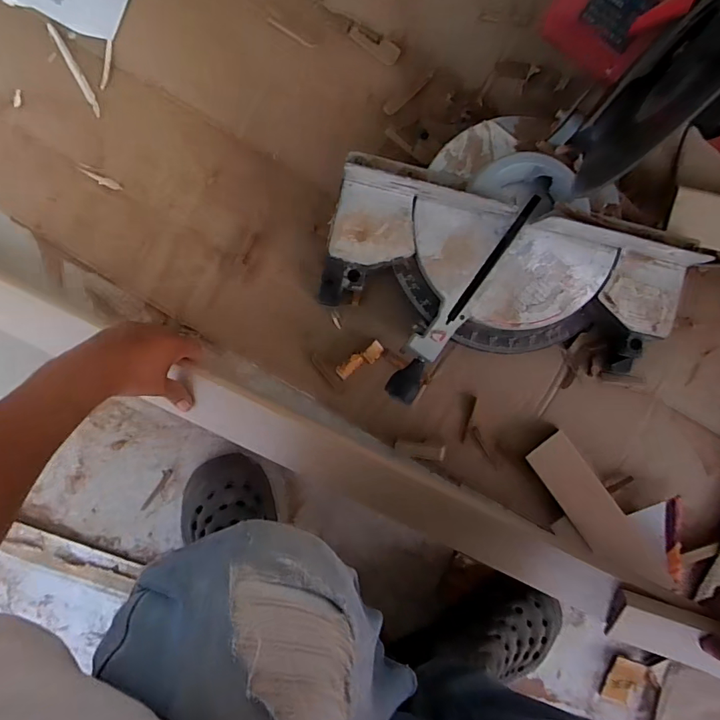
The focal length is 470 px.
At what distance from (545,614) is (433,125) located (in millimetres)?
642

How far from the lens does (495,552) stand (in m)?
0.526

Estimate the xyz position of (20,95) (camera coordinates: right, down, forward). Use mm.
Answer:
(-424, -331, 581)

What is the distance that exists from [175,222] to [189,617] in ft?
1.702

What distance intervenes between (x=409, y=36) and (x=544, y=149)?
0.230 m

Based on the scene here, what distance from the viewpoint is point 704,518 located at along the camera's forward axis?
616mm

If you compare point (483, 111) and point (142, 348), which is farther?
point (483, 111)

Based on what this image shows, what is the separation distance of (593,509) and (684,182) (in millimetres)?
619

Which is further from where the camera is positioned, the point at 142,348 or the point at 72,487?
the point at 72,487

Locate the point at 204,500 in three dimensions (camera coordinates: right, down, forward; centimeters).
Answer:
(-19.4, 17.6, 58.1)

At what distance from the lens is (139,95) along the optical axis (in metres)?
0.587

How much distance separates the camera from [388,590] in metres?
0.647

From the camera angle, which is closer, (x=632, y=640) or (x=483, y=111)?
(x=632, y=640)

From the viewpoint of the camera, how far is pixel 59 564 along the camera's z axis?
61.1cm

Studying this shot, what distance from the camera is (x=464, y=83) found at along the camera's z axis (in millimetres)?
605

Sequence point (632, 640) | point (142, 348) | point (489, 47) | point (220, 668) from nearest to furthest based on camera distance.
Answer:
point (220, 668), point (142, 348), point (632, 640), point (489, 47)

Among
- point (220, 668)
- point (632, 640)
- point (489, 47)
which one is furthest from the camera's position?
point (489, 47)

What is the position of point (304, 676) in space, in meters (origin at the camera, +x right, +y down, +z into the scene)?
(-0.023, 0.134, 0.196)

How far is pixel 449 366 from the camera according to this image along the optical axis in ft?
2.087

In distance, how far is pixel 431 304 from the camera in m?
0.586

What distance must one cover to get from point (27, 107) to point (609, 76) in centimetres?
68.4

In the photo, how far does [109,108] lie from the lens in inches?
23.16

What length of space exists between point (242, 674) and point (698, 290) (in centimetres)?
72.7
